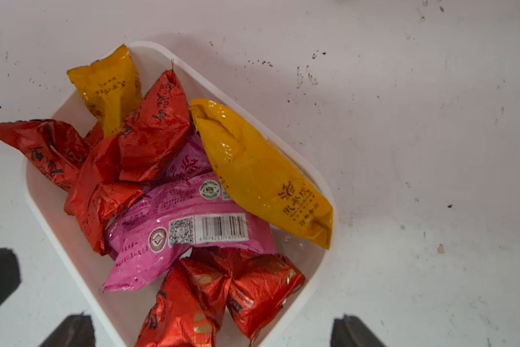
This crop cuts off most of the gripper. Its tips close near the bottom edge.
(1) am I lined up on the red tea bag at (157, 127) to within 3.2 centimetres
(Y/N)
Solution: N
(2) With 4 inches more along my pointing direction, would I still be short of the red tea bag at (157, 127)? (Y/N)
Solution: Y
